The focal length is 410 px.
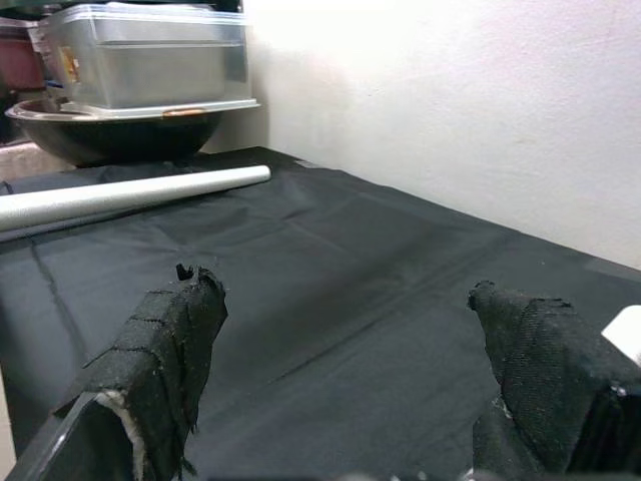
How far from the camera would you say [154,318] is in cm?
7.5

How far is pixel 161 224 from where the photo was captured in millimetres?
521

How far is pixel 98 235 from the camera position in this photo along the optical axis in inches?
19.22

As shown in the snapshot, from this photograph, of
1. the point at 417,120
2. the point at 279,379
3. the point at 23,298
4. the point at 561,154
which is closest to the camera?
the point at 279,379

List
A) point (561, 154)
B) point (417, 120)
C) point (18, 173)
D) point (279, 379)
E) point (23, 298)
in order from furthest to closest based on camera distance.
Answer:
point (18, 173) > point (417, 120) > point (561, 154) > point (23, 298) > point (279, 379)

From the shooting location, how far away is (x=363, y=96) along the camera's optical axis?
69.7 cm

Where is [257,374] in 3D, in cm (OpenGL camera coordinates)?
(-4.6, -9.4, -28.5)

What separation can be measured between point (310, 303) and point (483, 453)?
289 millimetres

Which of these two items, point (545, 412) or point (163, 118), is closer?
point (545, 412)

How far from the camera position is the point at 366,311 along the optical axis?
362 millimetres

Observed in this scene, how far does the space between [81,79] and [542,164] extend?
2.632 ft

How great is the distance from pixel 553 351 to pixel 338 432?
0.198 meters

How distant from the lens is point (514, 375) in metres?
0.086

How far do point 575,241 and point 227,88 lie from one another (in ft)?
2.183

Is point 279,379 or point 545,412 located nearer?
point 545,412

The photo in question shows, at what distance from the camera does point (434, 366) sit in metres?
0.300

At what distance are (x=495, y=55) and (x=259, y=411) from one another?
50.0cm

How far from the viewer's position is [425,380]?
28.5 cm

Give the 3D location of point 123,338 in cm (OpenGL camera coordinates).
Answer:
(-3.5, -1.7, -7.0)

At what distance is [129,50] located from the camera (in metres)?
0.679

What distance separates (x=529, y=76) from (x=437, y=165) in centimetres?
16.8

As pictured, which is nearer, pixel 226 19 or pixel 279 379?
pixel 279 379

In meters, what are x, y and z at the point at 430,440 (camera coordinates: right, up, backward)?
(0.063, -0.118, -0.240)
